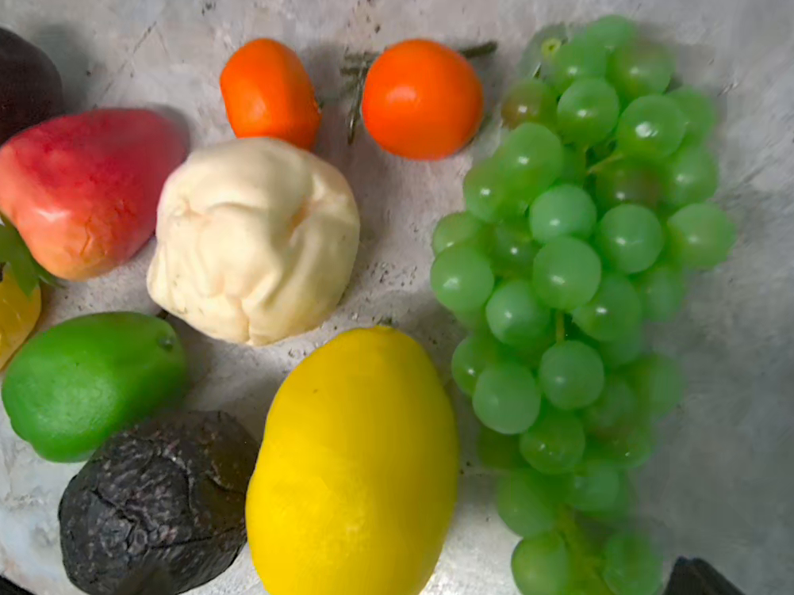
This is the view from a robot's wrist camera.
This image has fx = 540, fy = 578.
**Question:** In a Ken Burns effect going from the red apple to the lemon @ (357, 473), does the view drift right or left?
**Answer:** right

**Question:** For someone facing the camera, would it be right to tell them the red apple is on their left compared to the lemon?
**Answer:** no

**Question:** Suppose the image is mirrored top-to-bottom; is the red apple then positioned higher in it than the lemon?
**Answer:** no

